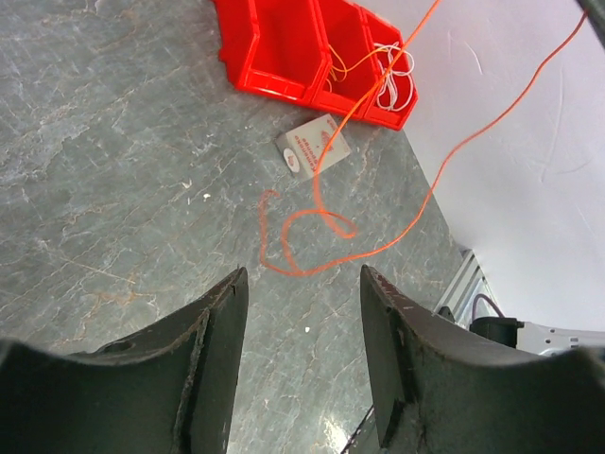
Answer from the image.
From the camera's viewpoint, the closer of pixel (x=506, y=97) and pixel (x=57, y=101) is pixel (x=57, y=101).
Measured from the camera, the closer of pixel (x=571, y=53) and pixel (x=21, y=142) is pixel (x=21, y=142).
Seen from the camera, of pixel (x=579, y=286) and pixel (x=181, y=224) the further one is pixel (x=579, y=286).
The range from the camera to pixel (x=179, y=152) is 0.402 meters.
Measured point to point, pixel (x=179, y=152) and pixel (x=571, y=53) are 0.638 meters apart.
